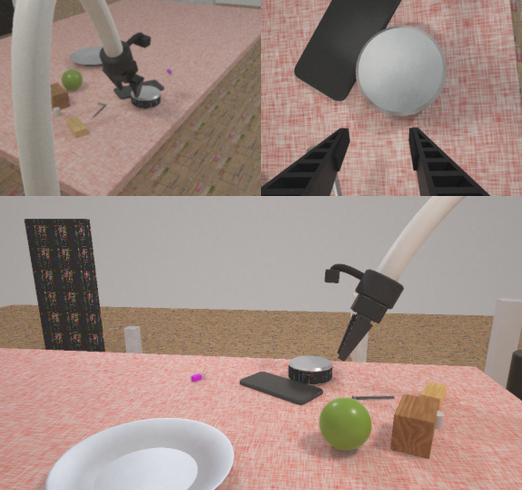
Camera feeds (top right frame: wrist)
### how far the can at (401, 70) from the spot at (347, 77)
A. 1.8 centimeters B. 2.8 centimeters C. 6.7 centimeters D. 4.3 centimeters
C.

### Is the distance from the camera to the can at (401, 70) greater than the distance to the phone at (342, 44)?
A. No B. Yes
A.

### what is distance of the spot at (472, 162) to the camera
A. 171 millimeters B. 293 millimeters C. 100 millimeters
A.

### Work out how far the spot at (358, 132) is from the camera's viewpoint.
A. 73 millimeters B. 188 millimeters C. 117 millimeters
B.

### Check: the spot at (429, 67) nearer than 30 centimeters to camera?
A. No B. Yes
B.

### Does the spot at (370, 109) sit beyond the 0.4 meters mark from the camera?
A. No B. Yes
A.

